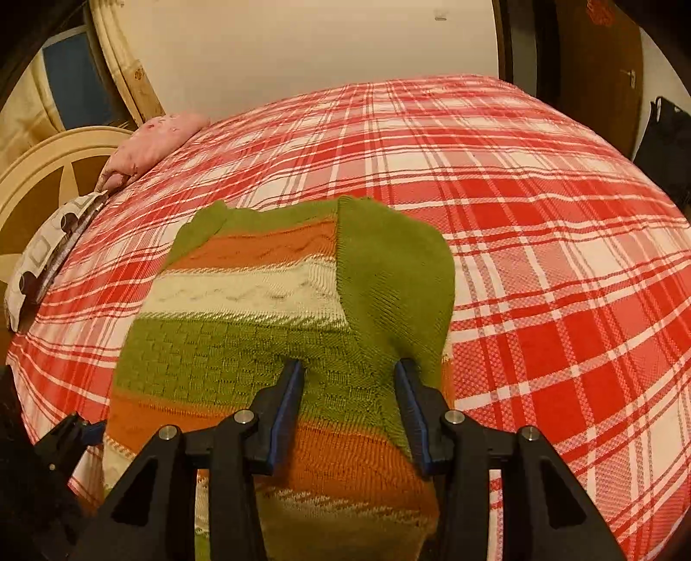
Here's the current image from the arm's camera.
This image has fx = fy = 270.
Which of these two is further from the camera: the spot at pixel (343, 332), the pink pillow at (151, 138)? the pink pillow at (151, 138)
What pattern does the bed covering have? It has a plaid pattern of crossing lines and bands in red and white.
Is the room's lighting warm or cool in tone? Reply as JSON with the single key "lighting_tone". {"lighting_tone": "warm"}
camera to the spot at pixel (550, 241) distance pls
Roughly is fine. 17 cm
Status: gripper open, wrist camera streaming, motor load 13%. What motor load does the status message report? 13%
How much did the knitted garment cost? Can't tell from the photo
Estimate the distance from the camera to the spot at (393, 268). Roughly is fine. 13 cm
How far is the pink pillow at (151, 138) away from the spot at (393, 268)? Roughly is fine. 124 cm
